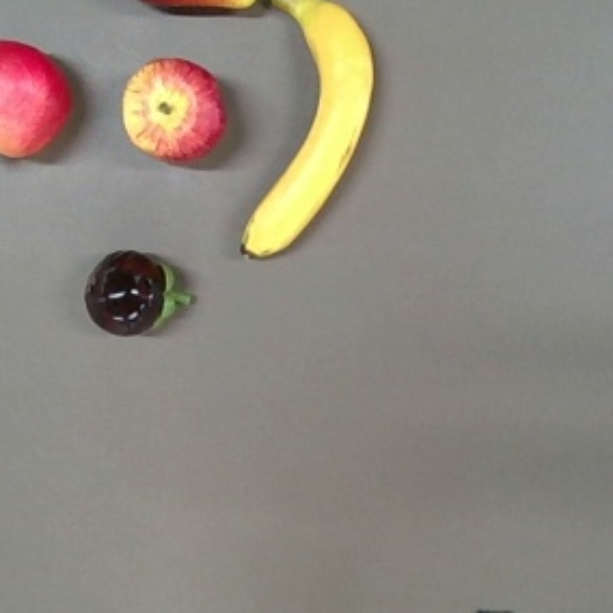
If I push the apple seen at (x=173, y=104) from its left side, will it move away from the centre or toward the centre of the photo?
toward the centre
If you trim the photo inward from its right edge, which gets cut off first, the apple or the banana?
the banana
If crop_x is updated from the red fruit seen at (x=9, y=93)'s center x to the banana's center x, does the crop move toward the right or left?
right
